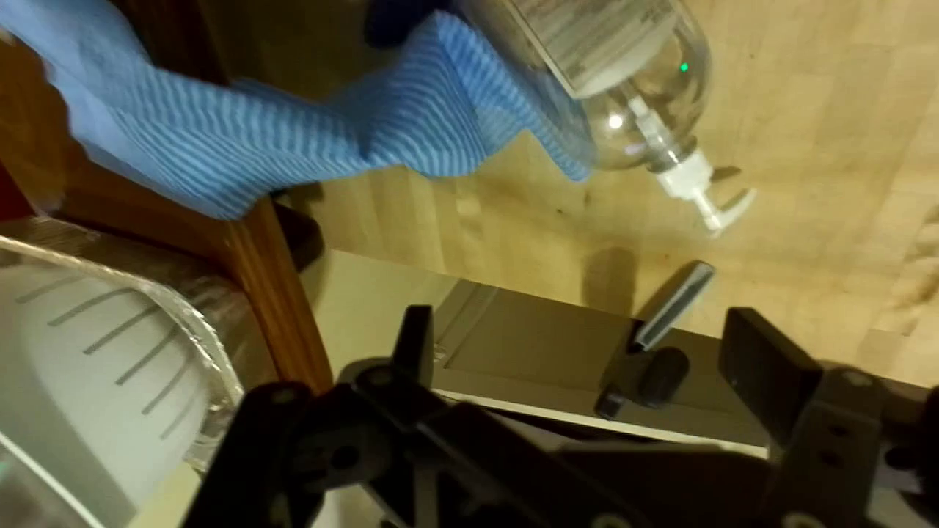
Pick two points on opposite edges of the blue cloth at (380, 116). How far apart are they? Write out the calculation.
Physical span: about 31.8 cm
Edge pixels: (68, 106), (584, 123)
Span in the image = sqrt((584 - 68)^2 + (123 - 106)^2) = 516 px
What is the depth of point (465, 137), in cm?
35.5
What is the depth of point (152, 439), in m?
0.381
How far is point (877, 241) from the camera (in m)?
0.345
